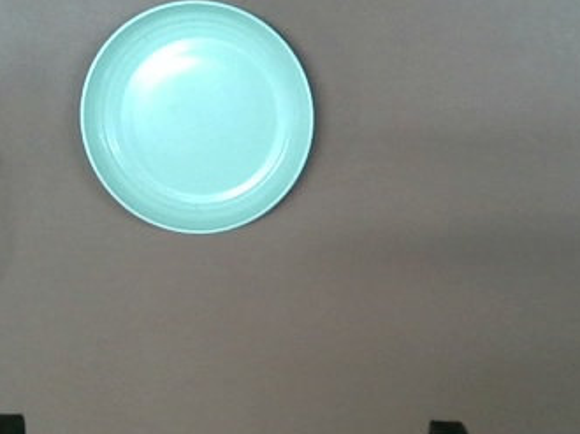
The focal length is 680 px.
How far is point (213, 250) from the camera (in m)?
0.631
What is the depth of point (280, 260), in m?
0.633
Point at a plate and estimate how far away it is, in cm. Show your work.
Location: (197, 97)
Endpoints: (79, 116), (313, 116)
Size in pixels = 313 - 79 = 234 px
True size: about 19.9 cm
Depth = focal length * true size / size in pixels = 680 * 19.9 / 234 = 57.8 cm
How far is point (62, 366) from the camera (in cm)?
65.4
